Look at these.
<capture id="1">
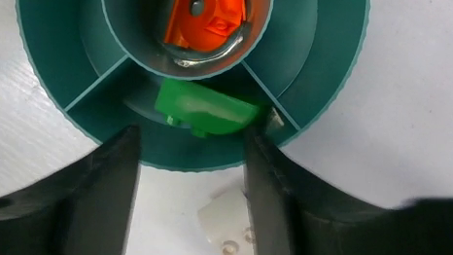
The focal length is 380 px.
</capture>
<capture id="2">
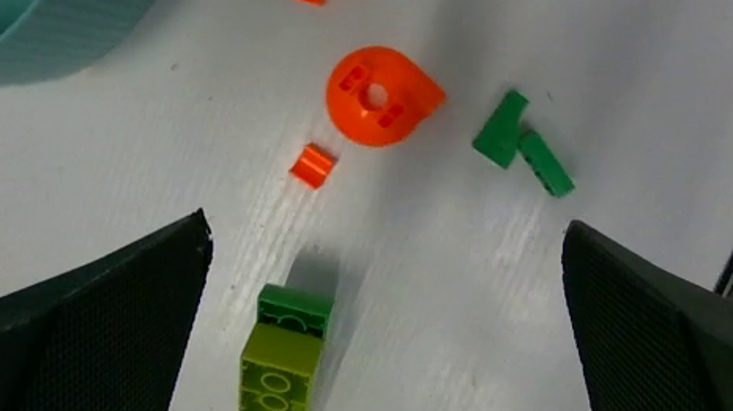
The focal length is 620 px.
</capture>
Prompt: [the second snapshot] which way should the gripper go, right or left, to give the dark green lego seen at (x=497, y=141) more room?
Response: left

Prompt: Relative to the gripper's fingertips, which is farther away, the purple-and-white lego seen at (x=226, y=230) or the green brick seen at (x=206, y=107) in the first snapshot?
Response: purple-and-white lego

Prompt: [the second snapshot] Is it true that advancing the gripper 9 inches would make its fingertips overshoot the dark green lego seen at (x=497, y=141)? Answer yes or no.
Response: yes

